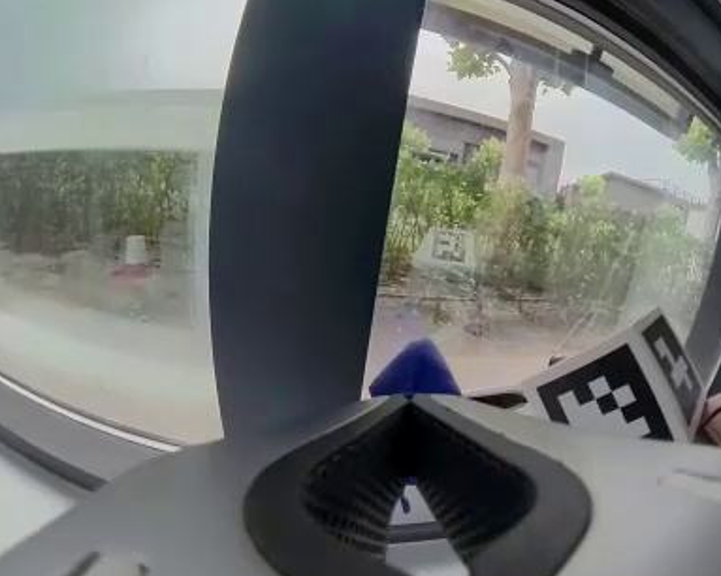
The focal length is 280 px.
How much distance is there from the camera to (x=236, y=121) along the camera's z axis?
4.19 inches

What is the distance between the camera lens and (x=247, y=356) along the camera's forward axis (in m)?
0.145

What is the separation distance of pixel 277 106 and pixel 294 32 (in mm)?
33

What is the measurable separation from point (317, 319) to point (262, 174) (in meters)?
0.070

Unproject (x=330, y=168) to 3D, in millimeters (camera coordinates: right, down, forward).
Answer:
(-14, -50, 114)

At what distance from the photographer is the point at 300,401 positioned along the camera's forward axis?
158 mm

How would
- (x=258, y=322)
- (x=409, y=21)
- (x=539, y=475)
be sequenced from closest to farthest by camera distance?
(x=539, y=475) → (x=409, y=21) → (x=258, y=322)

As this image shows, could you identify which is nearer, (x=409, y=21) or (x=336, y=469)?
(x=336, y=469)

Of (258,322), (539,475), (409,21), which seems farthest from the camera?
(258,322)

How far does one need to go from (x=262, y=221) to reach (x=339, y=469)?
0.325 ft

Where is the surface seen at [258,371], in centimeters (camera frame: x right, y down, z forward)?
(-5.4, 4.4, 14.9)

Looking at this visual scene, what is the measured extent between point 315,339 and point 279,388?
1.48 inches

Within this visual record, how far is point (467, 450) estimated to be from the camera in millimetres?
73

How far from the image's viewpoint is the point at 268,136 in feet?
0.358

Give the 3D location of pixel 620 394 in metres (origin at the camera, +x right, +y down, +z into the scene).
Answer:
(0.114, 0.052, 0.093)

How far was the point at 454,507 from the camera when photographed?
0.268ft

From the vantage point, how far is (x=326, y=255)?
0.127 m

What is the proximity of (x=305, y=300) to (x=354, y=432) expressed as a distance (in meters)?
0.068

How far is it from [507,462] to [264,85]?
15.5 cm

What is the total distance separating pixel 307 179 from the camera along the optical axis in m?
0.116

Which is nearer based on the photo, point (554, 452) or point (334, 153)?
point (554, 452)

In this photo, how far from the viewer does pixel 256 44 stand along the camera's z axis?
95 mm

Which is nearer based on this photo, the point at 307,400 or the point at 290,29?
the point at 290,29
